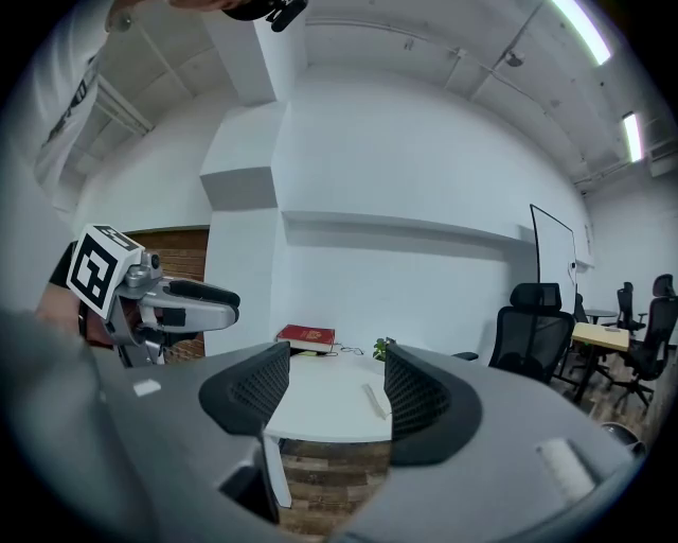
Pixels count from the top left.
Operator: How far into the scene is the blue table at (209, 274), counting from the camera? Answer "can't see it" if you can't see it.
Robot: can't see it
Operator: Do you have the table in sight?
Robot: yes
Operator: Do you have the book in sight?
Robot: yes
